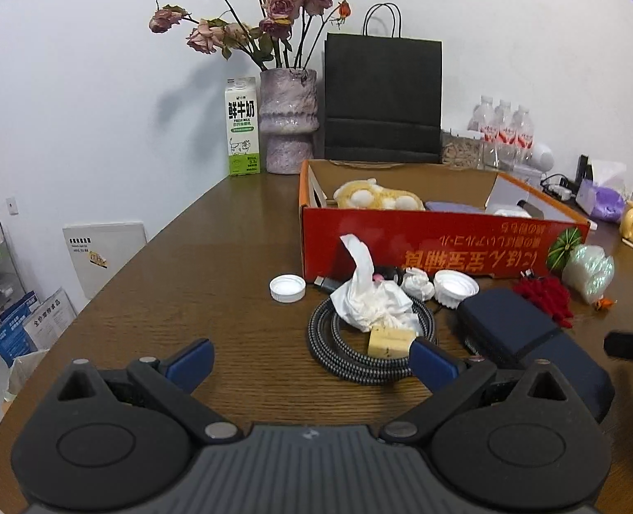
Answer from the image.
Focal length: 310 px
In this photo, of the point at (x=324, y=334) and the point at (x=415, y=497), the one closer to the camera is the point at (x=415, y=497).
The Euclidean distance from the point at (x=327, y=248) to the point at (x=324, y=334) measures 78 millimeters.
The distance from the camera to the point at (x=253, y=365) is 191 millimeters.
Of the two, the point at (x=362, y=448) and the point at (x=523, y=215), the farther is the point at (x=523, y=215).
